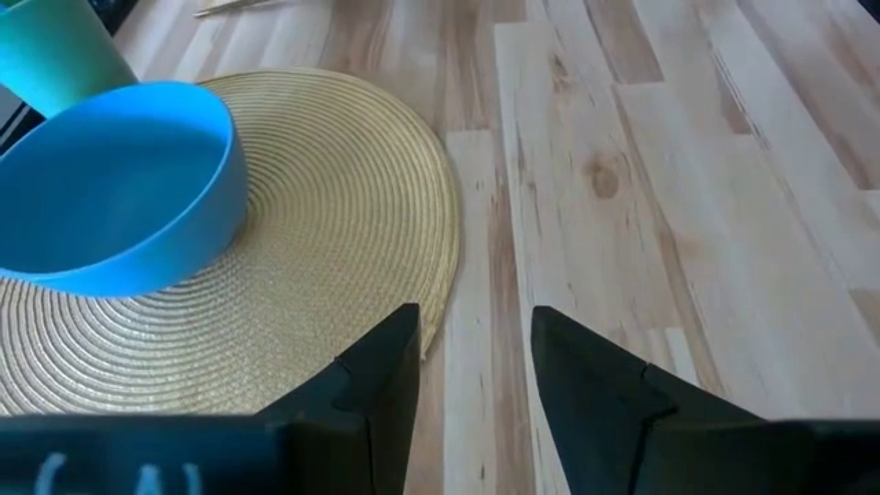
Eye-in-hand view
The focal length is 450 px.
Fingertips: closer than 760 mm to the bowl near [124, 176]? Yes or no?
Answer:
yes
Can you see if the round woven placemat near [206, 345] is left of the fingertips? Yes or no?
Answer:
yes
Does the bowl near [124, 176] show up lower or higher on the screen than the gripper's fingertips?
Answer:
higher
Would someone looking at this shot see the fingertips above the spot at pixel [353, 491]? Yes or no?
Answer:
yes
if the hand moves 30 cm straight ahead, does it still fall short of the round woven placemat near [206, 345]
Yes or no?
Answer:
no
